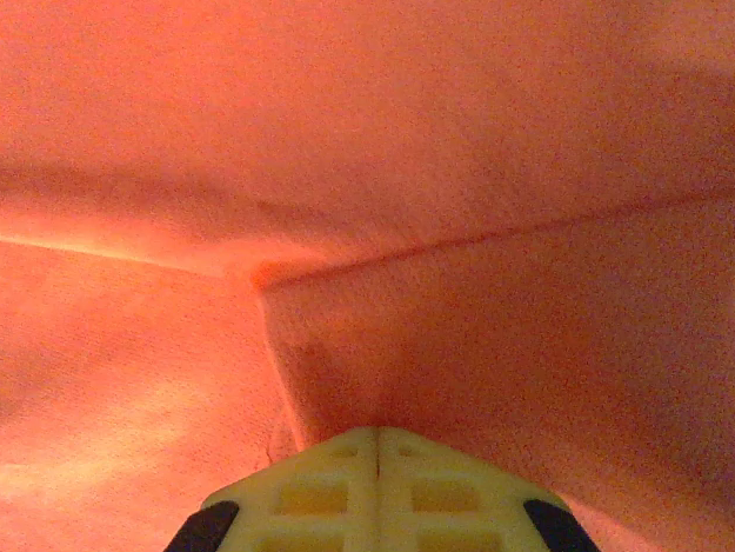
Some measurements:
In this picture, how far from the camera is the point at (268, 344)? approximately 10.4 cm
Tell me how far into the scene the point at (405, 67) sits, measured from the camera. approximately 8.8 cm
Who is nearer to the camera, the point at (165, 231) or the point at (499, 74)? the point at (499, 74)
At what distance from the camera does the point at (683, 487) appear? approximately 8.6 cm
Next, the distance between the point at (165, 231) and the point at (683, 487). approximately 12.3 cm
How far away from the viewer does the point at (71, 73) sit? approximately 11.3 cm
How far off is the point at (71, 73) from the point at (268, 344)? approximately 8.3 cm
